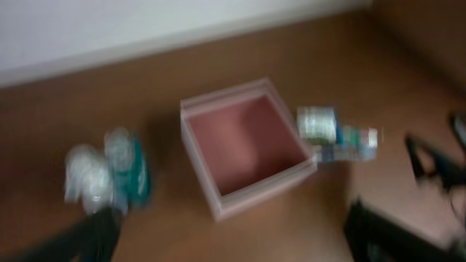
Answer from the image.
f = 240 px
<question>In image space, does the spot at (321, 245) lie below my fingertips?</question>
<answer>Yes.</answer>
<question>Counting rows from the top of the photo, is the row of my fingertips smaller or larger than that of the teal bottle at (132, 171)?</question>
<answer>The row number is larger for the fingertips.</answer>
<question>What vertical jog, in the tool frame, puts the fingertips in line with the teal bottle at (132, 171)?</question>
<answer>It's 13.0 cm down.</answer>
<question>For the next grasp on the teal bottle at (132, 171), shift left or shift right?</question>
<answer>For the teal bottle at (132, 171), it's left.</answer>
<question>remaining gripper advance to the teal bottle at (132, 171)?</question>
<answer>It's 21.1 cm.</answer>
